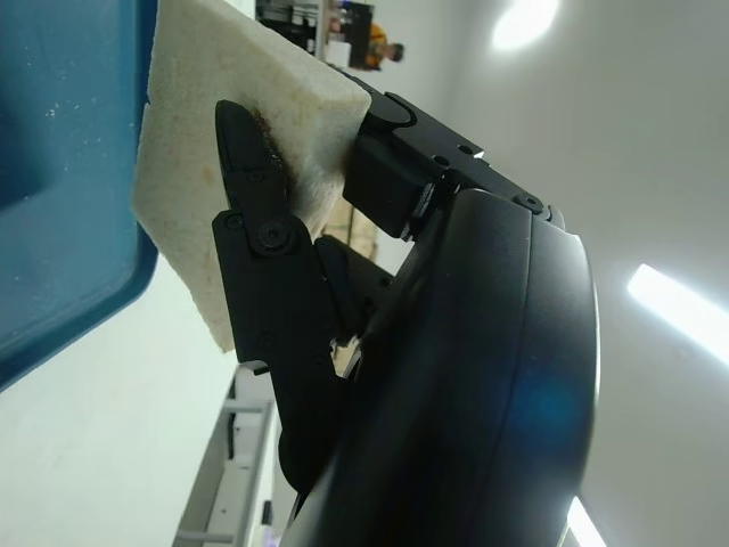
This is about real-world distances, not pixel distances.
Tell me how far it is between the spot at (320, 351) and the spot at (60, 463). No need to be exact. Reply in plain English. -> That's roughly 22 cm.
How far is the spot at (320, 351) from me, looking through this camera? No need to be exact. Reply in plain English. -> The camera is 7 cm from the spot at (320, 351).
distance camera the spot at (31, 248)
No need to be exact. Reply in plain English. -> About 15 cm.
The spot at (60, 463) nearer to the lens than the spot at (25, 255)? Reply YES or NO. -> NO
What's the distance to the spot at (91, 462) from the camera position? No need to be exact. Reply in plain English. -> Estimated at 22 cm.
